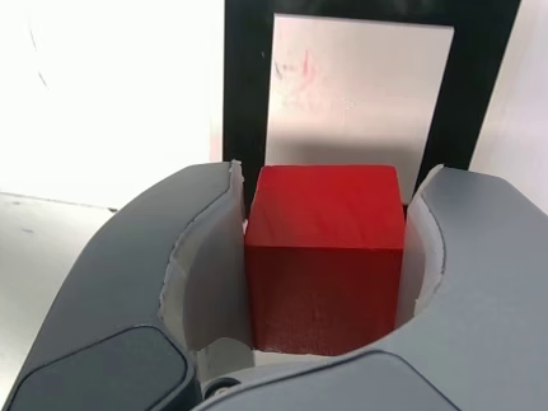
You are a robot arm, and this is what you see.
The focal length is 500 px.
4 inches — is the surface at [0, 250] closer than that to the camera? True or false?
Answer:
False.
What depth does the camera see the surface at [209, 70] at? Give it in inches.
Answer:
7.4
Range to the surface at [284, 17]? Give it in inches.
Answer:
6.9
